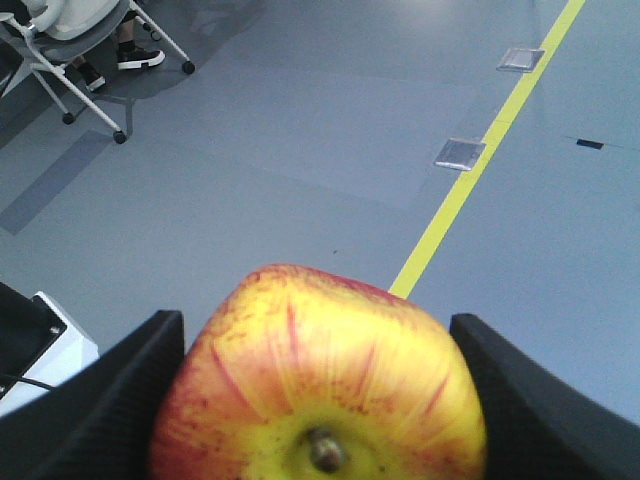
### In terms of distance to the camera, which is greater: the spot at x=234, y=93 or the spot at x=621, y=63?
I think the spot at x=234, y=93.

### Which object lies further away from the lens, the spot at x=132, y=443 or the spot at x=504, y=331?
It would be the spot at x=504, y=331.

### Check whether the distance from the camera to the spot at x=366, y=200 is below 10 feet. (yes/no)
Yes

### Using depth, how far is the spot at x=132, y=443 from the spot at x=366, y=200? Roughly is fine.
About 5 feet apart.

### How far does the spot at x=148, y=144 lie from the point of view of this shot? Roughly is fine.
Approximately 7 feet.

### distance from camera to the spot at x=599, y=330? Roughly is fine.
That's 4 feet.

